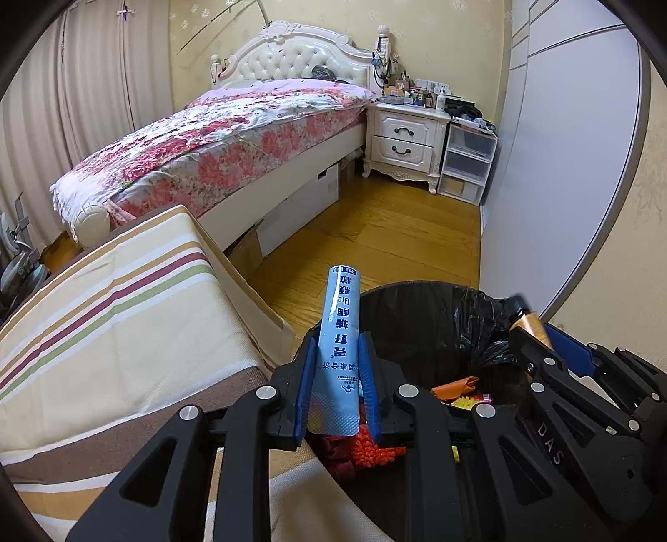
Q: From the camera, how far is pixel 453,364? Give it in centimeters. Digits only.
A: 26.1
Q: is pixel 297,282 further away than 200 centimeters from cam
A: no
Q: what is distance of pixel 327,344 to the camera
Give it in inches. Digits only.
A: 4.7
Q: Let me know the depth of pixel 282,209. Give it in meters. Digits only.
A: 1.101
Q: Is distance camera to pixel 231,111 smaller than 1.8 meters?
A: yes
